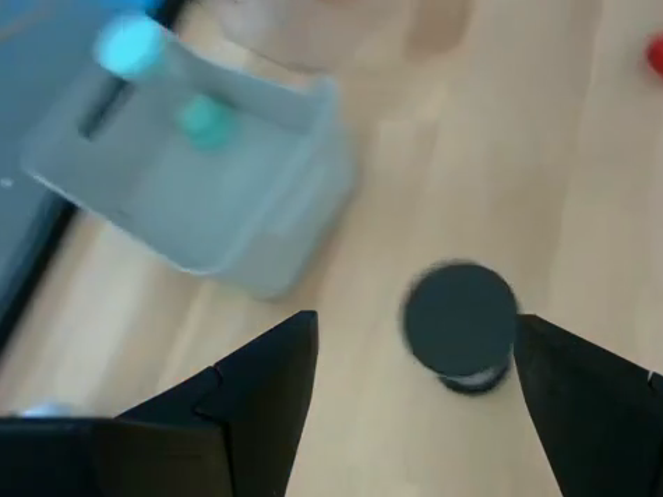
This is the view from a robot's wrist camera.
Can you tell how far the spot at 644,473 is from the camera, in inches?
2.3

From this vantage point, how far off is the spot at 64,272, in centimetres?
38.6

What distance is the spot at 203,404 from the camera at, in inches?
2.5

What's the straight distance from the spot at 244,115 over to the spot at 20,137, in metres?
1.836

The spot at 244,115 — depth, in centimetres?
37.9

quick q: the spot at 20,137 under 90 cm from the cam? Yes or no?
No.

